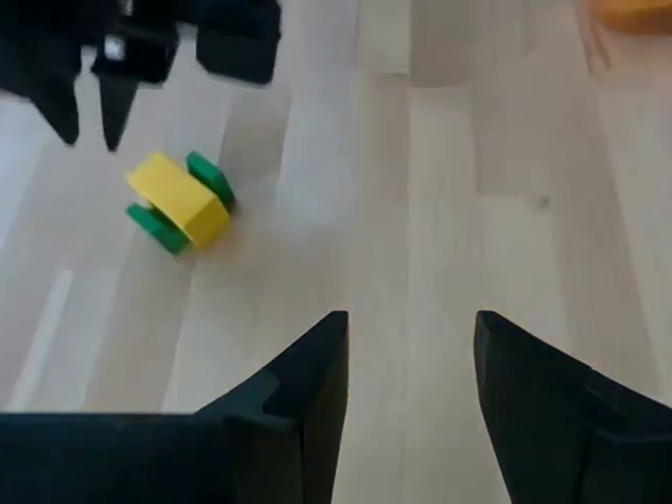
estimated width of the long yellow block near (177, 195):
28 millimeters
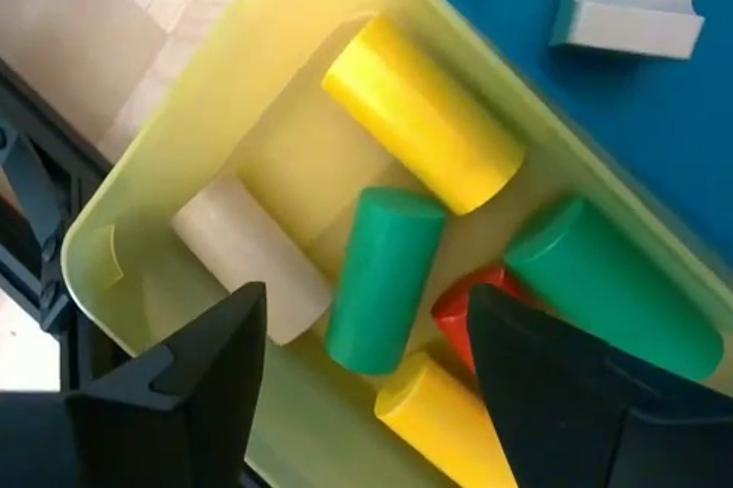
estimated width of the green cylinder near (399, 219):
27 millimeters
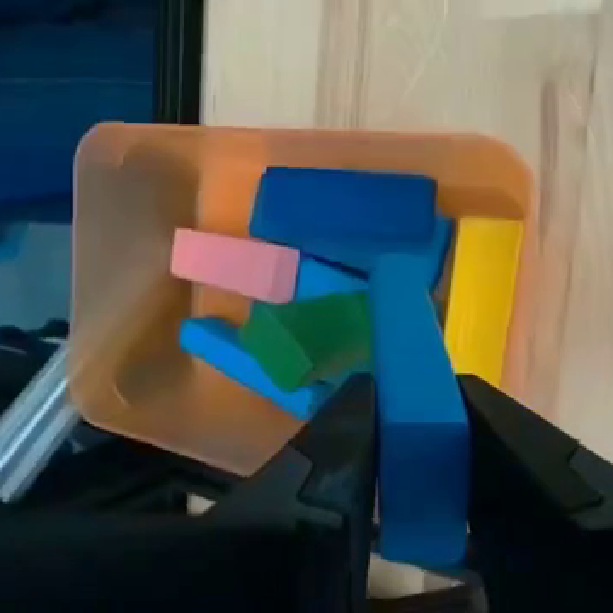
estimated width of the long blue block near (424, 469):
13 millimeters
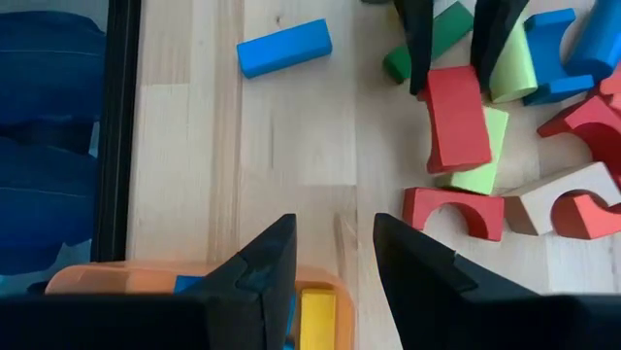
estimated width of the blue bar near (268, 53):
27 millimeters
